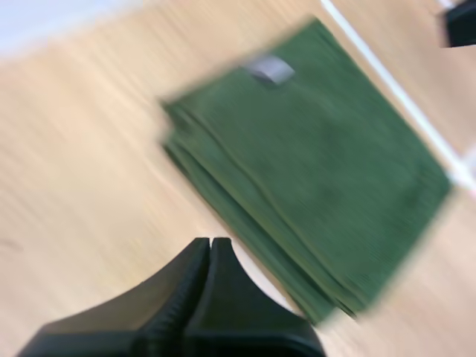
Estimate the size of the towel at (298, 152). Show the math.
Actual size ≈ 22.4 cm
Endpoints: (229, 70), (396, 268)
Size in the image = √((396 − 229)² + (268 − 70)²) = 259 px
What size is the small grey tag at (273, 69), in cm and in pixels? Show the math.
Actual size ≈ 3.7 cm
Endpoints: (249, 62), (291, 75)
Size in the image = √((291 − 249)² + (75 − 62)²) = 44 px
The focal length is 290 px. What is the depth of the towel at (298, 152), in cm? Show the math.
Distance from the camera = focal length × actual size / size in the image = 290 × 22.4 / 259 = 25.1 cm
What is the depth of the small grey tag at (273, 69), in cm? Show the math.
Distance from the camera = focal length × actual size / size in the image = 290 × 3.7 / 44 = 24.4 cm
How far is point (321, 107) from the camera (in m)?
0.248
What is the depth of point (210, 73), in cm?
22.9
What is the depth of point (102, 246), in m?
0.178
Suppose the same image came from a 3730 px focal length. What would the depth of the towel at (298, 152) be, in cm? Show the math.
Distance from the camera = focal length × actual size / size in the image = 3730 × 22.4 / 259 = 322.6 cm
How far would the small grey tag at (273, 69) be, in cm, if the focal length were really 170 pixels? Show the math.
Distance from the camera = focal length × actual size / size in the image = 170 × 3.7 / 44 = 14.3 cm
